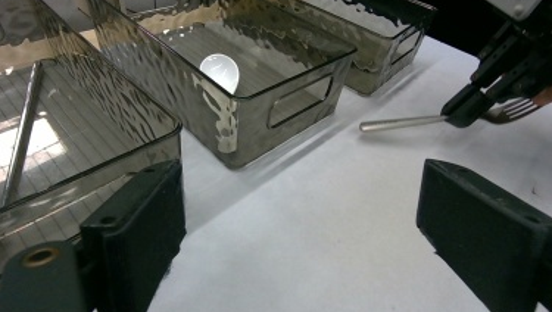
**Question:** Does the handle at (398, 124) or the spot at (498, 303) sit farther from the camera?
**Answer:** the handle at (398, 124)

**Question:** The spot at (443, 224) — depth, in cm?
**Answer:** 8.5 cm

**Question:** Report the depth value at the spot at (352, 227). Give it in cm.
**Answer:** 25.2 cm

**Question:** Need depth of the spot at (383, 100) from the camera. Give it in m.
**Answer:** 0.388 m

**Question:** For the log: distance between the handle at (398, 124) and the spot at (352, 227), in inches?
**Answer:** 5.1 in

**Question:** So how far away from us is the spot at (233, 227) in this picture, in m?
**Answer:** 0.238 m

